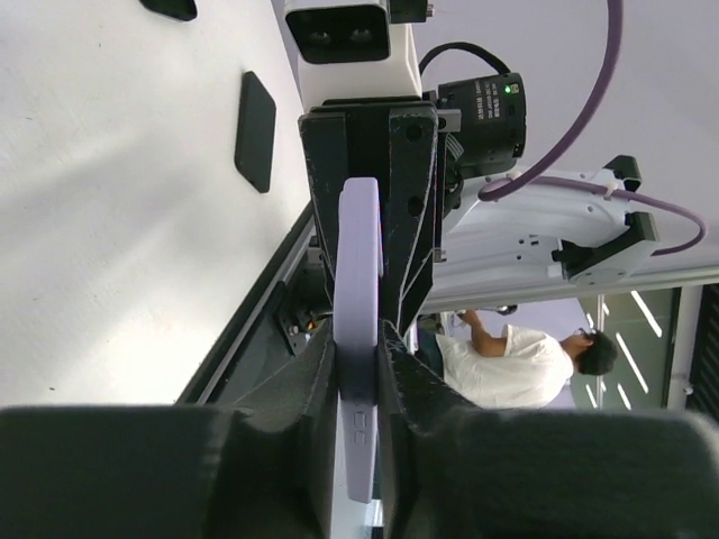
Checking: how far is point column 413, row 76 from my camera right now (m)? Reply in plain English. That's 0.195m.
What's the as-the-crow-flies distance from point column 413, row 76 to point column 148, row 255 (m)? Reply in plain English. That's roughly 0.256m.
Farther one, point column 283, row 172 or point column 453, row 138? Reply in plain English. Point column 283, row 172.
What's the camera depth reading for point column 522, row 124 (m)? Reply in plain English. The depth is 0.271m.
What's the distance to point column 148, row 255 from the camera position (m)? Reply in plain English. Roughly 0.350m.
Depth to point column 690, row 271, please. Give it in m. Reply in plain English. The camera is 0.649m from point column 690, row 271.
